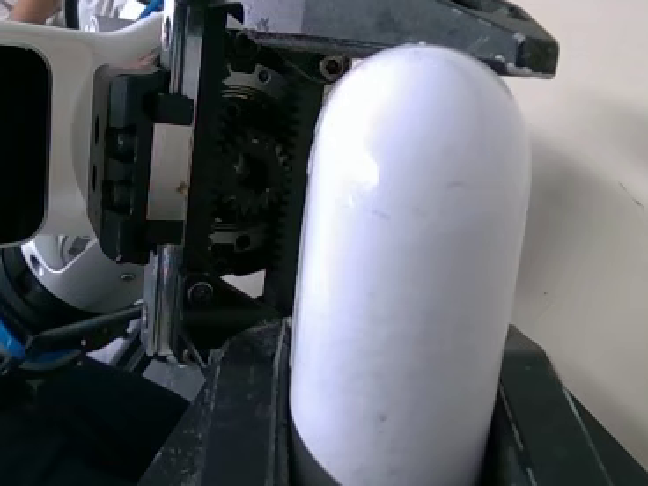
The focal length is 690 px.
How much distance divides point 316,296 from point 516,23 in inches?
1.56

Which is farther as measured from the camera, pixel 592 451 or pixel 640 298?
pixel 640 298

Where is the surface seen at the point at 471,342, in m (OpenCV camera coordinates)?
(0.014, 0.010, 0.066)

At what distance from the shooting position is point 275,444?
6.5 centimetres

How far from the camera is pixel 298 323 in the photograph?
0.07 metres

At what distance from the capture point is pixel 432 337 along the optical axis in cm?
6.4

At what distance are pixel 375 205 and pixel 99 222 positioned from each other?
3.96 inches

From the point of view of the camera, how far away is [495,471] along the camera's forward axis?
0.07 metres

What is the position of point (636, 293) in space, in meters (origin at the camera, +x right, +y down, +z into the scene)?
(0.078, 0.013, 0.172)

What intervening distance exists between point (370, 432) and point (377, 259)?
0.02 m

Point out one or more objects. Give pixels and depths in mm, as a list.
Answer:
- case (412, 265): 63 mm

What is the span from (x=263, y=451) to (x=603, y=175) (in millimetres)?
157

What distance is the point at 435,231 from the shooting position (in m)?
0.06

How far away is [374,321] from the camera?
0.210 ft

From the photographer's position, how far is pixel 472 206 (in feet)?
0.21

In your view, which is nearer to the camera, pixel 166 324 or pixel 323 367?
pixel 323 367

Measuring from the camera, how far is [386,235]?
6.3cm

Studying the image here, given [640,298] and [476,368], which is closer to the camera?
[476,368]
